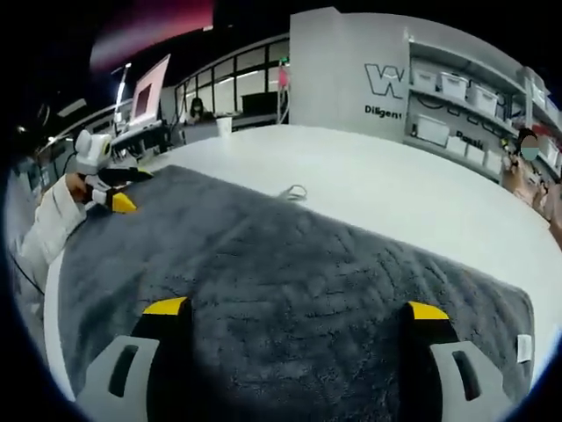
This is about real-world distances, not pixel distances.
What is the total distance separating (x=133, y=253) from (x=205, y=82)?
5883 mm

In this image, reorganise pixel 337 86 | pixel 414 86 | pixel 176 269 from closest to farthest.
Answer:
pixel 176 269
pixel 414 86
pixel 337 86

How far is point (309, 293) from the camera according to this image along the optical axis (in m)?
0.120

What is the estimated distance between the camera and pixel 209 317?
0.101 m

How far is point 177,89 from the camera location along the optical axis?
4.606 metres

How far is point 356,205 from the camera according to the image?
22.3 centimetres

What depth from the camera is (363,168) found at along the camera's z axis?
34.7 centimetres

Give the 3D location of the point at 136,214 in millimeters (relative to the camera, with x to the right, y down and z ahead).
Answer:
(-228, -7, 205)

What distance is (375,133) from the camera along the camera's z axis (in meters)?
2.135

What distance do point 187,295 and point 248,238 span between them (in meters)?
0.076

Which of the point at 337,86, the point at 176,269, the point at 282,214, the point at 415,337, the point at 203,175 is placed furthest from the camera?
the point at 337,86

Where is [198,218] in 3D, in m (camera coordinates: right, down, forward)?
(-0.106, -0.001, 0.194)

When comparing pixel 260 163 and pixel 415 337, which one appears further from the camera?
pixel 260 163

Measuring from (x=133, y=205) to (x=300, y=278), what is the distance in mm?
276

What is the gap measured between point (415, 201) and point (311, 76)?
273.5cm

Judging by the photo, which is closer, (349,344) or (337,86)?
(349,344)

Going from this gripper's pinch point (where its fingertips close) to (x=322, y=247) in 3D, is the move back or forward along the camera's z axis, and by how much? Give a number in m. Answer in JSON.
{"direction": "forward", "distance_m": 0.030}

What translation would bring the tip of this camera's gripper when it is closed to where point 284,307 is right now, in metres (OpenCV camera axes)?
(-0.016, 0.002, -0.016)

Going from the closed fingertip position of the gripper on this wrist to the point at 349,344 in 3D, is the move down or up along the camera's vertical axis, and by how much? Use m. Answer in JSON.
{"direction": "down", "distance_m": 0.018}

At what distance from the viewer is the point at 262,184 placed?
27.3 cm

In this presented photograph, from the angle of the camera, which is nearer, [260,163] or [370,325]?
[370,325]

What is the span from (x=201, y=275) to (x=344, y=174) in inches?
10.89

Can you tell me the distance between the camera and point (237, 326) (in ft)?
0.322

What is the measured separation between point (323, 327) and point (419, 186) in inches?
12.44

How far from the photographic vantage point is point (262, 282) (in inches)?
5.03

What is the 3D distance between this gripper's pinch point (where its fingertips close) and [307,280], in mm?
11

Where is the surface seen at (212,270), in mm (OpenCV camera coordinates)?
(-63, 41, 135)
